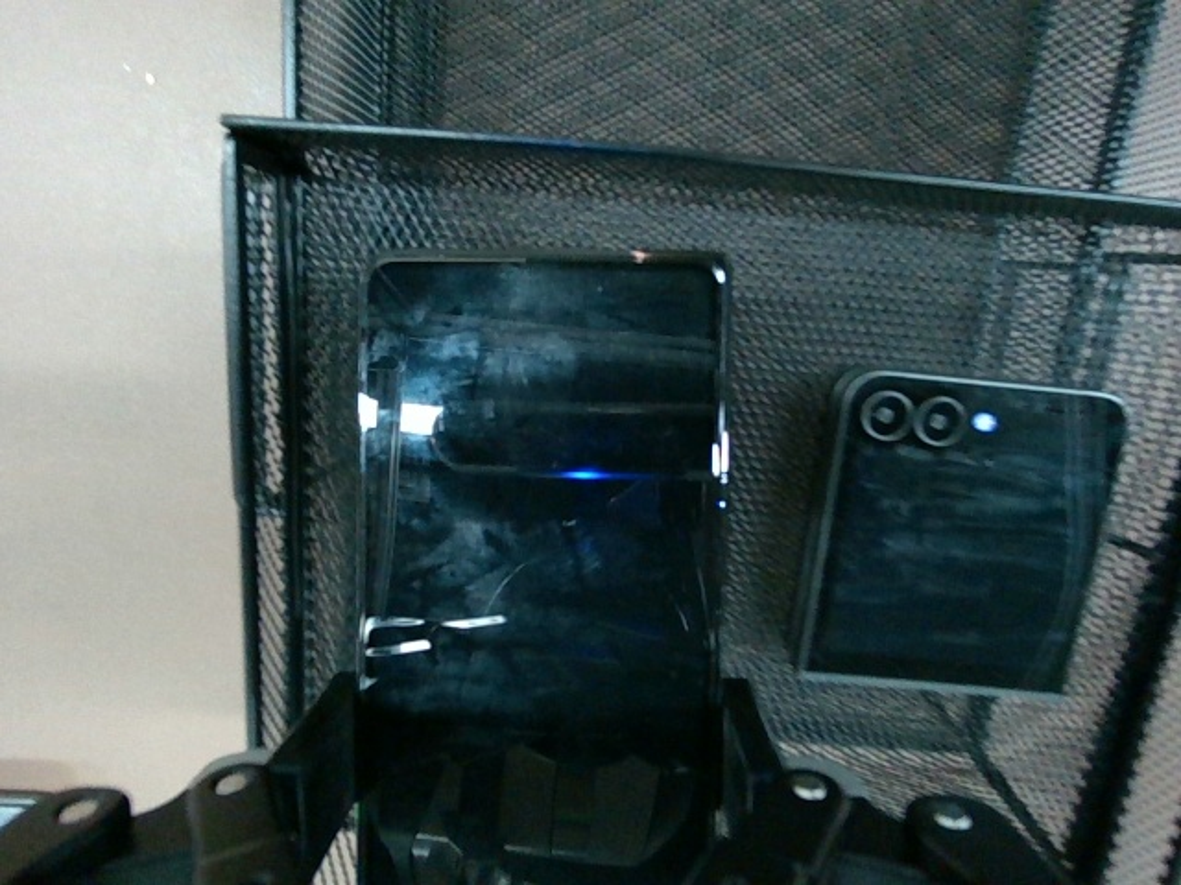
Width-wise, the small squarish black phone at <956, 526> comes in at 7.1 centimeters.
